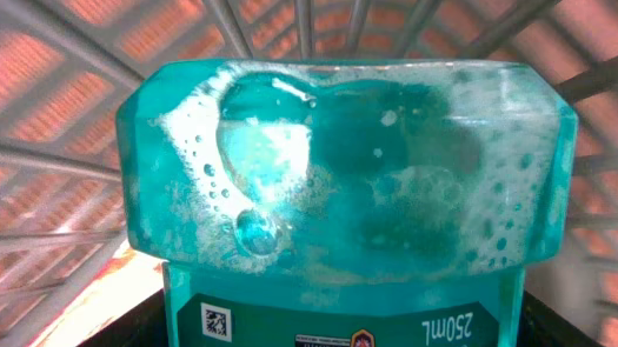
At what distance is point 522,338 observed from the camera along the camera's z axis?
0.064 metres

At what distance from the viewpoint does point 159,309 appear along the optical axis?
0.076 metres

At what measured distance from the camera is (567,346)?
0.058m

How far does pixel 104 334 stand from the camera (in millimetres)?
67

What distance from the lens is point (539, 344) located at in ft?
0.197

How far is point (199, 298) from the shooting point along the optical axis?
6.8cm

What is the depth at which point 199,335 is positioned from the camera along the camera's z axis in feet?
0.226
